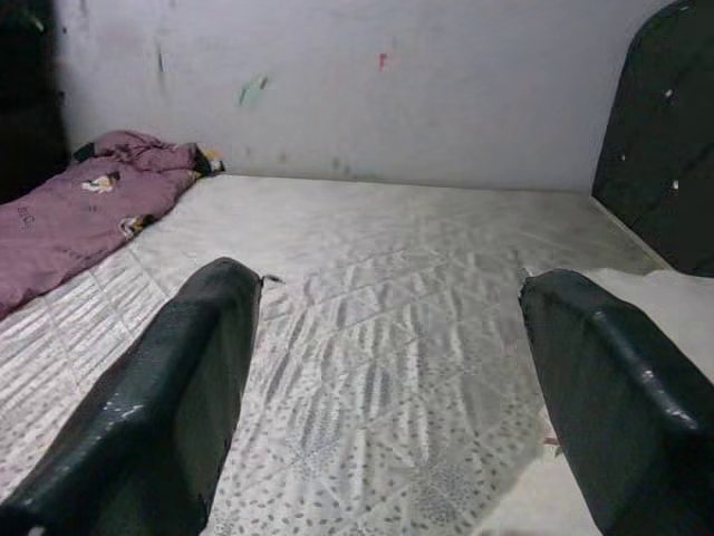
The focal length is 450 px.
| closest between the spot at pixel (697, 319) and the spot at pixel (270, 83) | spot at pixel (697, 319) |
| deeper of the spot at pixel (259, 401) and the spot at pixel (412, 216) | spot at pixel (412, 216) |
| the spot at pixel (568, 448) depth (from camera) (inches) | 3.3 |
